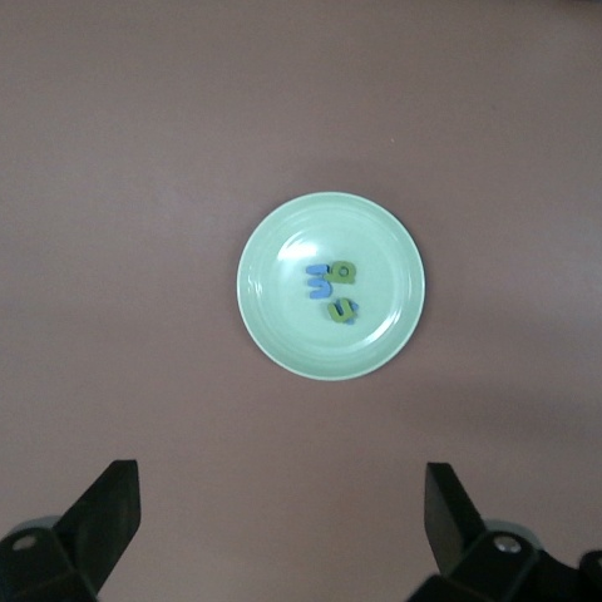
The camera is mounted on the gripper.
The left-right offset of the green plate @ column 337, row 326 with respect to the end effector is 0.038 meters right.
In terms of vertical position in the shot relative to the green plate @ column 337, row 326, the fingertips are further down.
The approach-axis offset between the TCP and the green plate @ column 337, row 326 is 0.382 meters.
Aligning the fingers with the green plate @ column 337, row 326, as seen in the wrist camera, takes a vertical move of 0.006 meters up.
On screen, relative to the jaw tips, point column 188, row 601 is lower.
